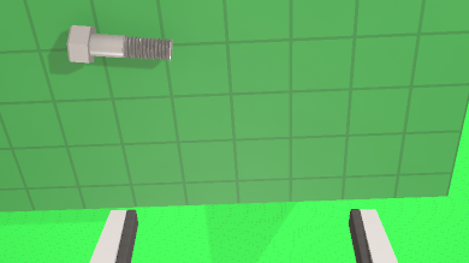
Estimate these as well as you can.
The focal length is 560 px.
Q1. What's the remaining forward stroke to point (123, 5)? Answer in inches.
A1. 9.8 inches.

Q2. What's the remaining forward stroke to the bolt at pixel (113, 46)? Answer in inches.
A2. 9.0 inches.

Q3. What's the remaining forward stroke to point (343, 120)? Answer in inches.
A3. 9.8 inches.

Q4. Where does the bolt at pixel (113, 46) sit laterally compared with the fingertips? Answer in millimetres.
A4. 87 millimetres to the left.

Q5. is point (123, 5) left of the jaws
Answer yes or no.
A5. Yes.

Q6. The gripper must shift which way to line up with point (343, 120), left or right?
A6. Right.

